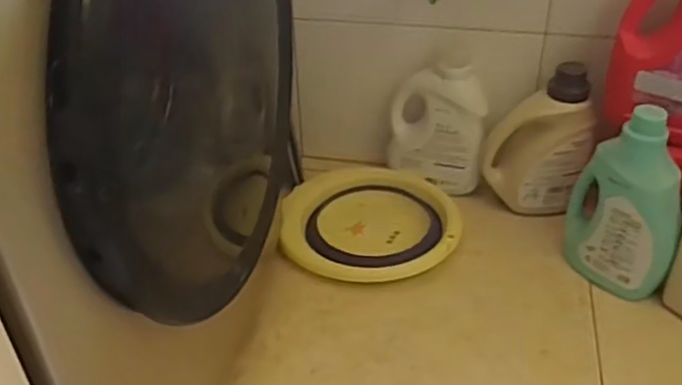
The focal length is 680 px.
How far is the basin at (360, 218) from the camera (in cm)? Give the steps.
Edges: (280, 225), (463, 225)
Real size ≈ 31.9 cm
Size in the image = 463 − 280 = 183 px
Depth = focal length × real size ÷ size in the image = 680 × 31.9 ÷ 183 = 118.5 cm
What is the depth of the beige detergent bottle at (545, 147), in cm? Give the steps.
Edges: (578, 61), (511, 210)
Real size ≈ 28.7 cm
Size in the image = √((578 − 511)² + (210 − 61)²) = 163 px
Depth = focal length × real size ÷ size in the image = 680 × 28.7 ÷ 163 = 119.7 cm
